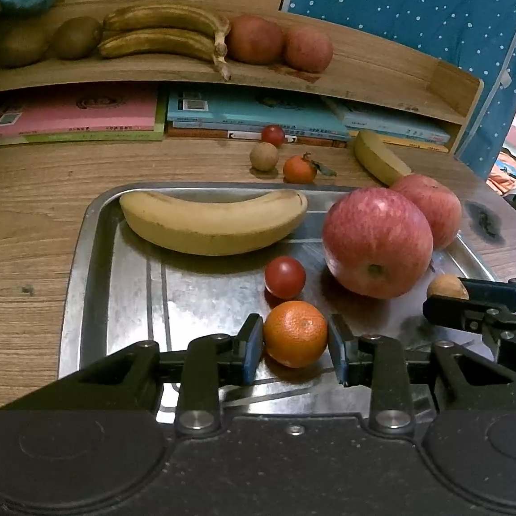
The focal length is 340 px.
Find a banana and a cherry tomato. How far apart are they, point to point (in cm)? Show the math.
Banana: pixel (193, 227), depth ~ 18.7 cm
Cherry tomato: pixel (285, 276), depth ~ 18.7 cm
Difference in the image plane ~ 6.0 cm
Depth difference = 18.7 - 18.7 = 0.0 cm
Distance = sqrt(difference in the image plane**2 + depth difference**2) = sqrt(6.0**2 + 0.0**2) = 6.0 cm
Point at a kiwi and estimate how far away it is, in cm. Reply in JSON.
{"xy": [79, 35], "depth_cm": 25.0}
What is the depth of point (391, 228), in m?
0.175
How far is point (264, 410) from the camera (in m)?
0.143
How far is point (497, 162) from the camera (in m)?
1.737
